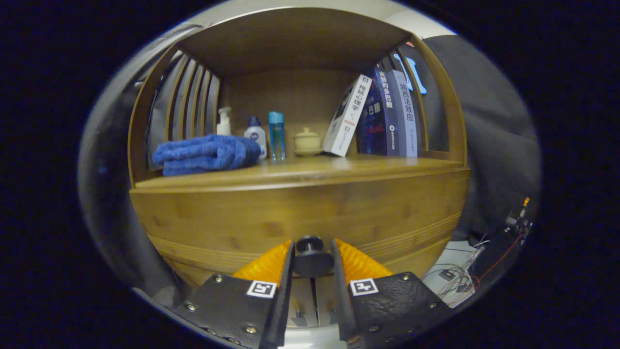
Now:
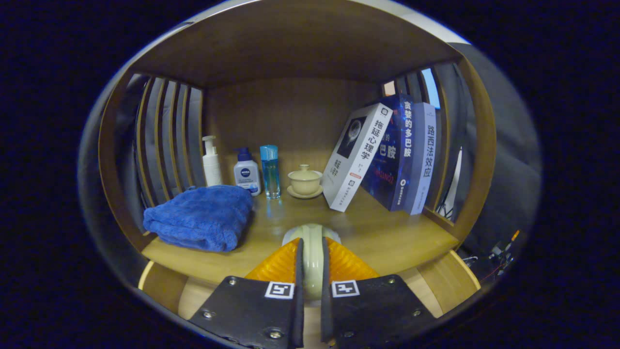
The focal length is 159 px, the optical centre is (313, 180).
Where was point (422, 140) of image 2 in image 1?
[398, 94]
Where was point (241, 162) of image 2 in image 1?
[251, 127]
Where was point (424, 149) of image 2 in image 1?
[401, 99]
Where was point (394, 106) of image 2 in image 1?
[372, 76]
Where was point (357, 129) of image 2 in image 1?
[347, 97]
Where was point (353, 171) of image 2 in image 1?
[347, 119]
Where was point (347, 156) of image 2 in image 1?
[341, 115]
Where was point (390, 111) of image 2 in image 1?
[370, 79]
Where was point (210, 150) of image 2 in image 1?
[225, 120]
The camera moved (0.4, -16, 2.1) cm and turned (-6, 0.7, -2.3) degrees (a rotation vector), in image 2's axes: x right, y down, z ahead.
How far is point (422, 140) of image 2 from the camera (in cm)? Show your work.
Same point in image 1: (398, 94)
Lens distortion: too large to triangulate
Depth ≈ 22.2 cm
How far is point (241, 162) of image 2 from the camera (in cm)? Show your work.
Same point in image 1: (251, 127)
Lens distortion: too large to triangulate
Depth ≈ 35.0 cm
